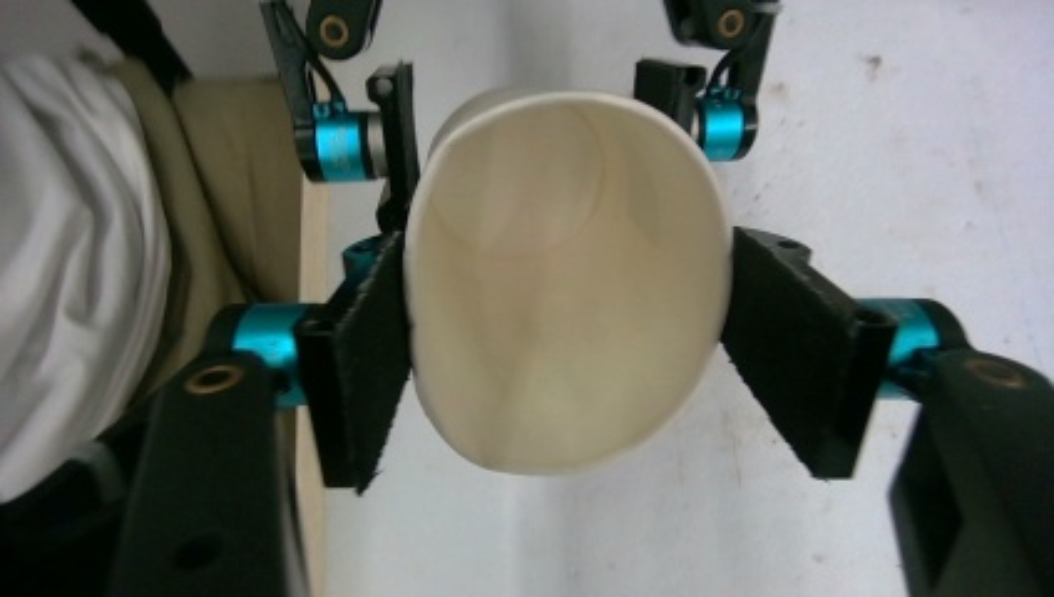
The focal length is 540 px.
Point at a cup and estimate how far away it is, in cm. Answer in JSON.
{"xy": [568, 257], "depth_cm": 14.1}
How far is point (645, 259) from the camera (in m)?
0.118
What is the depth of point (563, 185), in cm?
13.7
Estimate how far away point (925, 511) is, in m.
0.065
